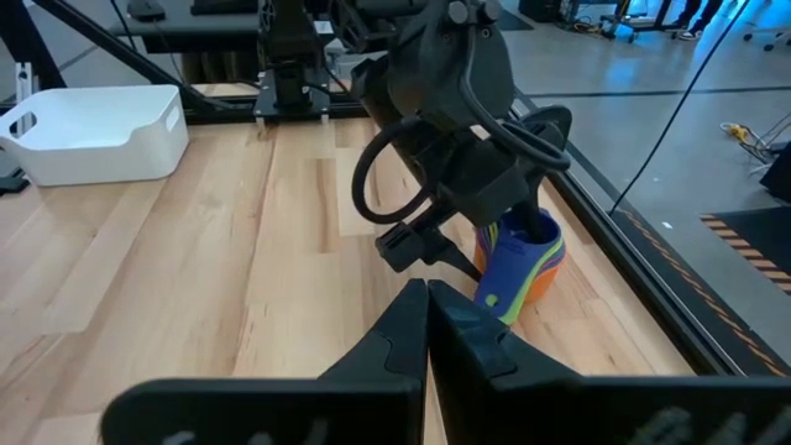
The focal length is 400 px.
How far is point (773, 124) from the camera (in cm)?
260.4
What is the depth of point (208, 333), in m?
0.359
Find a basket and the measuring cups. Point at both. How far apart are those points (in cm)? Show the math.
Basket: at (100, 124), depth ≈ 58.1 cm
Measuring cups: at (519, 267), depth ≈ 33.3 cm
Difference across the image ≈ 56.2 cm
Depth difference = 58.1 - 33.3 = 24.8 cm
Distance = √(difference across the image² + depth difference²) = √(56.2² + 24.8²) = 61.4 cm
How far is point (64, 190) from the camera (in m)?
0.520
